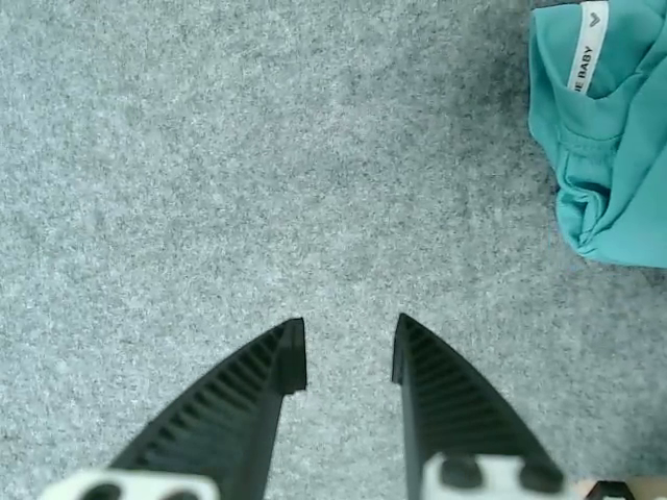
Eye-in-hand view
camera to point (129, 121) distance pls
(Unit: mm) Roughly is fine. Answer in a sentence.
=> The distance between the lens and point (129, 121) is 280 mm.
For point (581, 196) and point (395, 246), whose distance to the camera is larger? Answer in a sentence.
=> Comparing how far point (581, 196) and point (395, 246) are from the camera, the farther is point (395, 246).
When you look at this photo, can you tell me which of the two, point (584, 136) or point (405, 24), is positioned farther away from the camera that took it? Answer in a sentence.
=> Comparing point (405, 24) and point (584, 136), the more distant object is point (405, 24).
